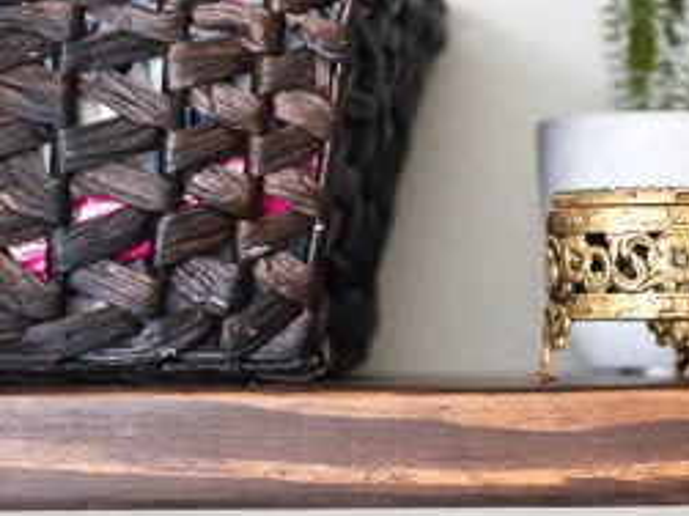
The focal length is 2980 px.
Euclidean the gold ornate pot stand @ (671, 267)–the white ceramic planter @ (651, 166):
9 centimeters
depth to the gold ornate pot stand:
103 centimeters
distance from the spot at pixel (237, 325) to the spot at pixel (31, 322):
7 centimeters
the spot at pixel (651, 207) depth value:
102 centimeters
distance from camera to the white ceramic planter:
110 centimeters
